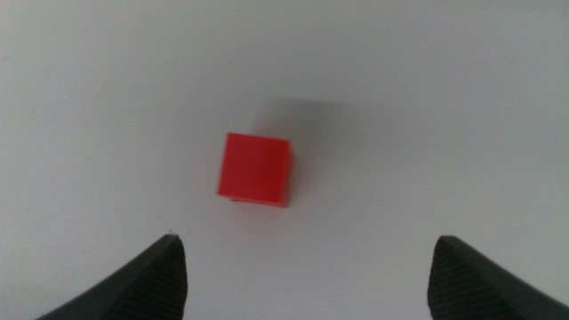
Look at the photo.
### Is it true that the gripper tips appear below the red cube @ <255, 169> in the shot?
Yes.

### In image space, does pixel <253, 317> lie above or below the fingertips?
Pixel <253, 317> appears below the fingertips in the frame.

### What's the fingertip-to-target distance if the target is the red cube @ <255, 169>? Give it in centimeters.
16.9 centimeters, roughly.

